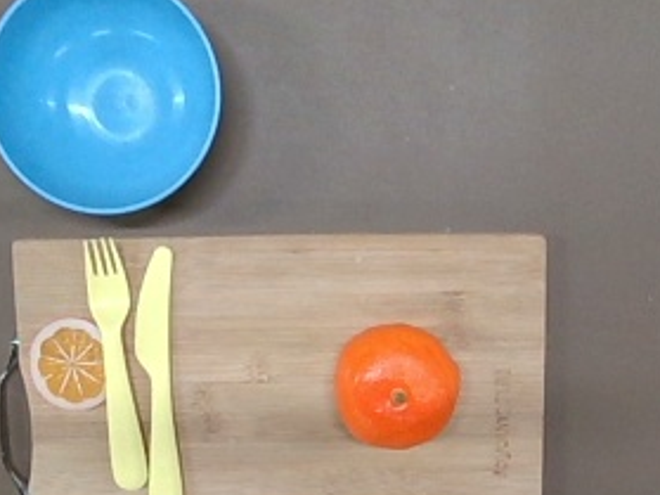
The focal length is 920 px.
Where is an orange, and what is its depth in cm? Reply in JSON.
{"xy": [396, 373], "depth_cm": 51.4}
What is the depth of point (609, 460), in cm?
59.2
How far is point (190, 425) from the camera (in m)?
0.576
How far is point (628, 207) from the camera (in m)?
0.569
